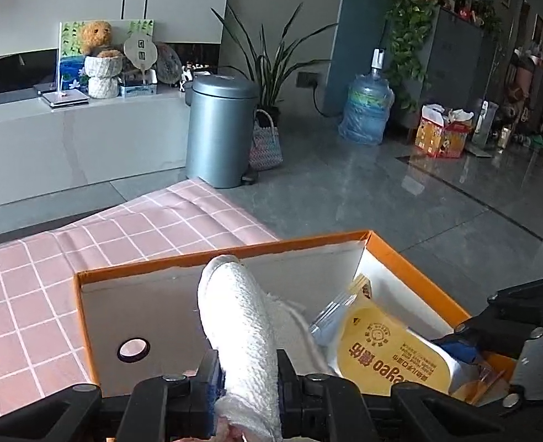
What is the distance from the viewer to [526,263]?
58.80 inches

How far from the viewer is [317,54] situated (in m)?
2.179

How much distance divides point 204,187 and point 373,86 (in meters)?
1.965

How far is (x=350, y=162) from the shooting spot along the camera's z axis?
6.770 feet

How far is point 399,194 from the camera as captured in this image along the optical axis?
182.6 centimetres

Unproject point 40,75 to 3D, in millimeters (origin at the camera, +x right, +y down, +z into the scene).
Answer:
(-868, -579, 1332)

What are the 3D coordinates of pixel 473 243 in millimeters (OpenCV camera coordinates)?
(826, 76, 1547)

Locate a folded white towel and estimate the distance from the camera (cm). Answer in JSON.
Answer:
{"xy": [243, 330], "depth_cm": 12.0}

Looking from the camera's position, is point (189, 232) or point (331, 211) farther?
point (331, 211)

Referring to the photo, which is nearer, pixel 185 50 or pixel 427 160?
pixel 185 50

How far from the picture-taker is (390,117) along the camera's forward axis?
2.583m

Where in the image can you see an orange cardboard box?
(149,271)

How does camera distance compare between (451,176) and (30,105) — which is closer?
(30,105)

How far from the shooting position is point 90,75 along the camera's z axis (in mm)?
1363

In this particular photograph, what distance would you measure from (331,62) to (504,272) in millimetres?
1500

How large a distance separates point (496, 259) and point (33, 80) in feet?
6.326

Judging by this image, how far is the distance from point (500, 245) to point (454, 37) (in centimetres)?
155.2

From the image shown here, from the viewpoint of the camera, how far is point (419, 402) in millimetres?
81

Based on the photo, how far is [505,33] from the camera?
324.7 cm
